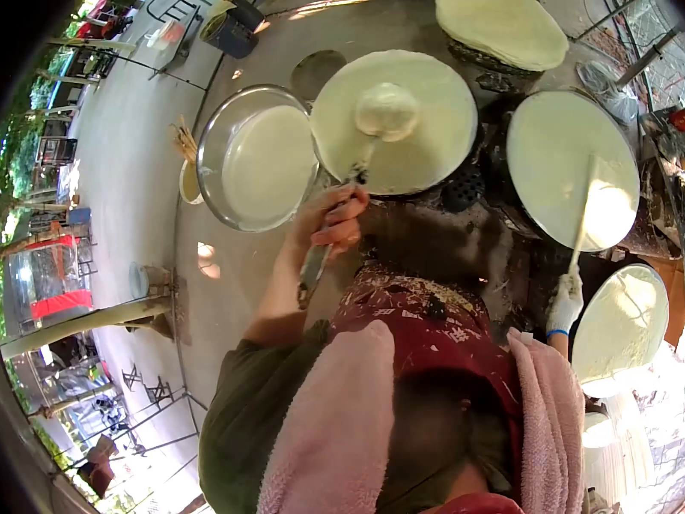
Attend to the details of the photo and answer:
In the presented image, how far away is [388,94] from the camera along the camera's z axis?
1.080ft

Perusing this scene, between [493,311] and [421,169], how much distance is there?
3.324 feet

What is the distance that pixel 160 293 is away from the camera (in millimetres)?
1928

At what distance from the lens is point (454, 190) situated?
2.100 ft

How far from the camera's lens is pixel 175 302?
1974 millimetres

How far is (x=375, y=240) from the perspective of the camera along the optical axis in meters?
1.33

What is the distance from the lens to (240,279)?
1732mm

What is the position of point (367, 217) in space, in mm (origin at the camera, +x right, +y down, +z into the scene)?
(127, -204, 1341)

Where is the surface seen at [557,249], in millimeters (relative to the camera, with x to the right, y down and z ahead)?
(643, -35, 600)

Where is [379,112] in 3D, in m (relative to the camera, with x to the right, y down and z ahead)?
(0.047, -0.210, 0.339)

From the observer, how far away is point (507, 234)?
1124mm

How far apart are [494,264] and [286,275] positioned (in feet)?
3.83

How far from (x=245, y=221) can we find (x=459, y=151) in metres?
0.72

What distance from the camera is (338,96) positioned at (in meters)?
0.55

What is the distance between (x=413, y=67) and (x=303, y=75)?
725 millimetres

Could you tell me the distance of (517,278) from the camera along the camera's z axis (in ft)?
3.64

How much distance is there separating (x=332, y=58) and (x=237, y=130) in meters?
0.52
